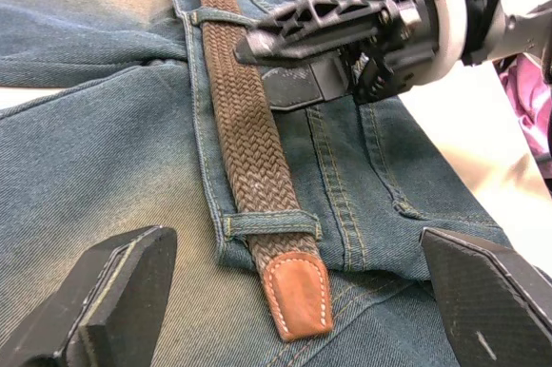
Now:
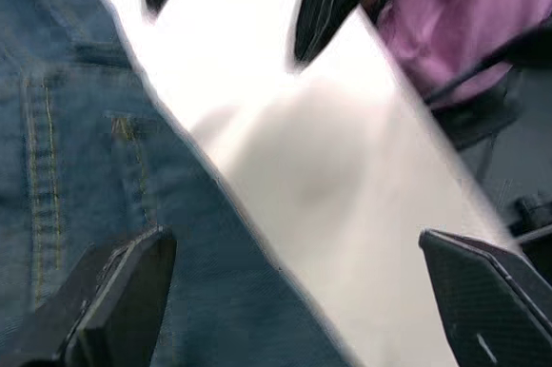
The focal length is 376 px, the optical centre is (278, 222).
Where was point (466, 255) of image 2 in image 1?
on the gripper
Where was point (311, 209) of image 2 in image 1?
hidden
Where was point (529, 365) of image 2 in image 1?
on the gripper
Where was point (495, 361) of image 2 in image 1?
on the gripper
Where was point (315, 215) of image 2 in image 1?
hidden
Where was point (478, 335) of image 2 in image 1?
on the gripper
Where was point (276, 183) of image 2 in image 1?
hidden
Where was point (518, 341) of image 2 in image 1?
on the gripper
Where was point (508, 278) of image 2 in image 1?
on the gripper
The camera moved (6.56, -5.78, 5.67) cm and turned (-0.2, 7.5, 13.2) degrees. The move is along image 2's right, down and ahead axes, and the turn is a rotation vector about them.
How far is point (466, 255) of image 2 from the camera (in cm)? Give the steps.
Match in image 1: it moves with the camera, so can't triangulate
Depth ≈ 7.9 cm
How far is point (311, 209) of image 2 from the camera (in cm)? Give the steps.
Match in image 1: hidden, so can't triangulate
Depth ≈ 26.4 cm
